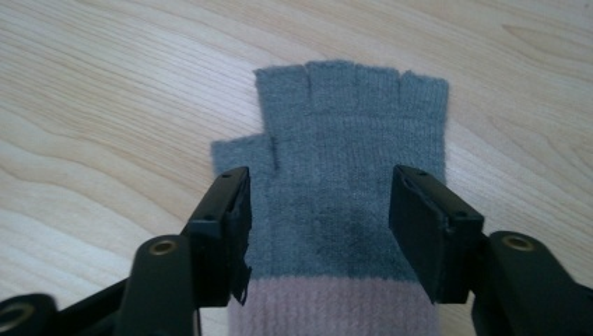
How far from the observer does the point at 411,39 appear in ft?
0.544

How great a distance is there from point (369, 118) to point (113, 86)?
0.457 feet

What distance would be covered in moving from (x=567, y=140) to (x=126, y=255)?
0.226 m

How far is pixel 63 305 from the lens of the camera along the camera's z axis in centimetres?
13.8

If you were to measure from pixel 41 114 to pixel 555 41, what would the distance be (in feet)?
0.937

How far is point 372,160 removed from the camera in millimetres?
142

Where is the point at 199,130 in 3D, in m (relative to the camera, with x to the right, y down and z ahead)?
(-0.050, -0.019, 0.157)

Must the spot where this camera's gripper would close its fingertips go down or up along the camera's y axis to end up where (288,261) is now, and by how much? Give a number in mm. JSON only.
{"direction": "down", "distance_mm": 33}

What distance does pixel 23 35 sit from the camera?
178 mm

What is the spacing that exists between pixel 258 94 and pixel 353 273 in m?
0.099

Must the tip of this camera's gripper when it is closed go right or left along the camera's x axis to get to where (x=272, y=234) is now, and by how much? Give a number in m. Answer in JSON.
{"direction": "left", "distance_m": 0.019}

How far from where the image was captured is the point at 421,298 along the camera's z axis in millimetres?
123

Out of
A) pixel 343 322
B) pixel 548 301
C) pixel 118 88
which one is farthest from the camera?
pixel 118 88

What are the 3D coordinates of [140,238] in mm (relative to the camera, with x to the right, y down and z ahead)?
(-74, 34, 145)

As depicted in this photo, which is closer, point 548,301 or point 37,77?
point 548,301

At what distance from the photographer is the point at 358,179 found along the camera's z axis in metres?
0.139

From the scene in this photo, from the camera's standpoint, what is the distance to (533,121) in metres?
0.158

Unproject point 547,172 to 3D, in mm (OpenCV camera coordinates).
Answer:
(126, 3, 151)

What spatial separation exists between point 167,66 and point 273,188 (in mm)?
94

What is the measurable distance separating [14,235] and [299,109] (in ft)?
0.502

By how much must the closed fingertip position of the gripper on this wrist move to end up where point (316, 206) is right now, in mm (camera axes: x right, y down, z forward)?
(0, 11, 23)

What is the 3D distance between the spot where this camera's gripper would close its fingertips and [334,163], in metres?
0.031

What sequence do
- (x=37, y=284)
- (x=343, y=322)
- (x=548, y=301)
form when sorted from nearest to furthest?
(x=548, y=301) → (x=343, y=322) → (x=37, y=284)

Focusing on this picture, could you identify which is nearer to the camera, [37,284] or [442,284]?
[442,284]

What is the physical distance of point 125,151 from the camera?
0.156 m

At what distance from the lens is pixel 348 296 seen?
0.411 ft

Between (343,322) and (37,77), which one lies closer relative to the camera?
(343,322)
